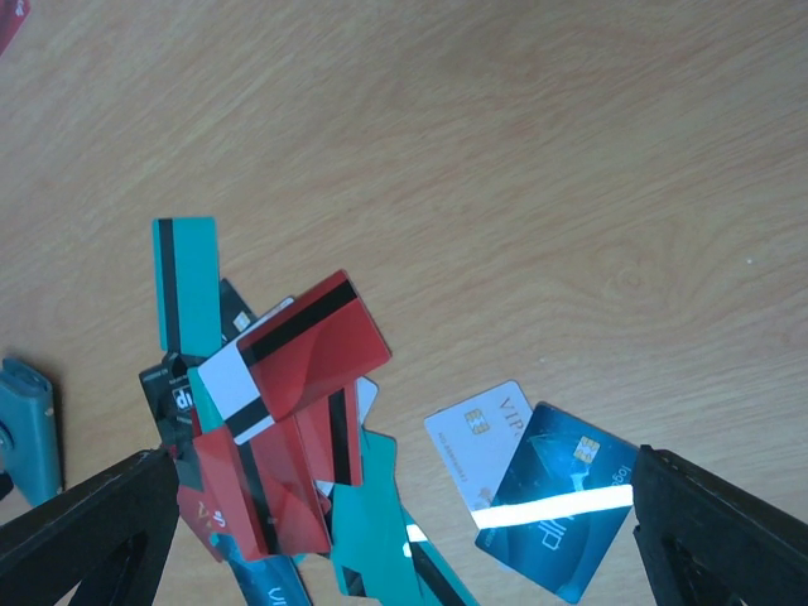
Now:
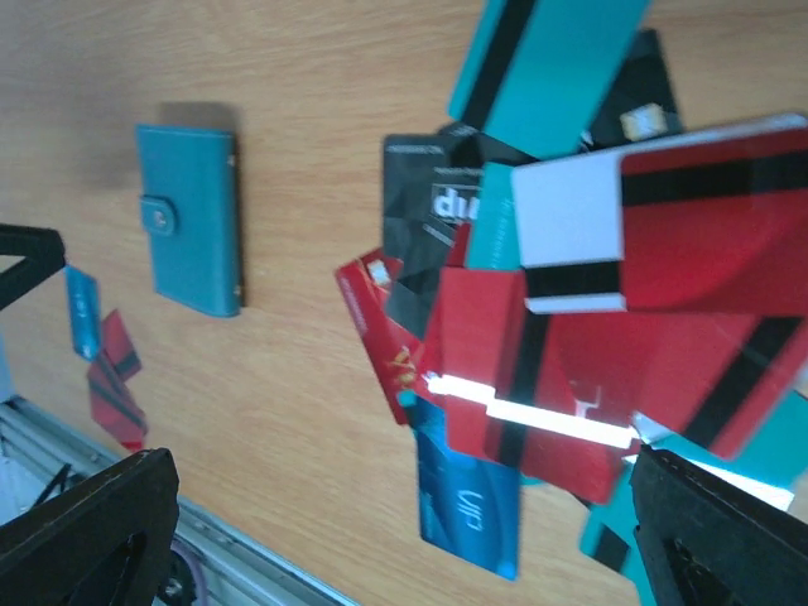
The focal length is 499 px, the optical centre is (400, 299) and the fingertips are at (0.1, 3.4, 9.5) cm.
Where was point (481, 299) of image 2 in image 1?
[216, 450]
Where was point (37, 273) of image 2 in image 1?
out of view
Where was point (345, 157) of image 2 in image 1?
[125, 394]
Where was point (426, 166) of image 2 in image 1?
[164, 382]
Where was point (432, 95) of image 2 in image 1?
[152, 342]
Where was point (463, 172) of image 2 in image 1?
[182, 378]
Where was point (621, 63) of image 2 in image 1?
[220, 296]
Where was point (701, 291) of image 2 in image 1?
[299, 395]
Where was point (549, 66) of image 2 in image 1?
[193, 308]
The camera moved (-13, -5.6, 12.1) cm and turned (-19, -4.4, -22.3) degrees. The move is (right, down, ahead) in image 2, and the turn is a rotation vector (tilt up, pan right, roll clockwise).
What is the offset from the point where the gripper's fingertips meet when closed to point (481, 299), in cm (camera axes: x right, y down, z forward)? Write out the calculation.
In image 1: (216, 450)
Lens distortion: small
Without the rotation = (216, 450) rotated by (19, 4.4, 22.3) degrees = (251, 213)
Disparity in x = 251 - 481 = -230 px
Pixels from centre = 251 - 400 = -149 px
Depth = (focal length * move right - pixels from centre * move ahead) / disparity = (499 * (-13) - (-149) * 12.1) / (-230) = (-6487 - (-1802.9)) / (-230) = -4684.1 / (-230) = 20.4 cm
Right of the camera = (x - centre x) * depth / focal length = (481 - 400) * 20.4 / 499 = 3.3 cm
Down from the camera = (y - centre y) * depth / focal length = (299 - 299) * 20.4 / 499 = 0.0 cm
From the fingertips = (right, down, depth) - fingertips = (3.3, 0.0, 20.4) - (0.1, 3.4, 9.5) = (3.2, -3.4, 10.9) cm
Between the fingers? no
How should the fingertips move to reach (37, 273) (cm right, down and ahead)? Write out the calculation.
In image 1: out of view, so can't triangulate
Depth by eye ≈ 24.9 cm
Right of the camera ≈ -18.4 cm
Down from the camera ≈ -1.3 cm
From the fingertips = (right, down, depth) - fingertips = (-18.4, -1.3, 24.9) - (0.1, 3.4, 9.5) = (-18.5, -4.7, 15.4) cm
Between the fingers? no
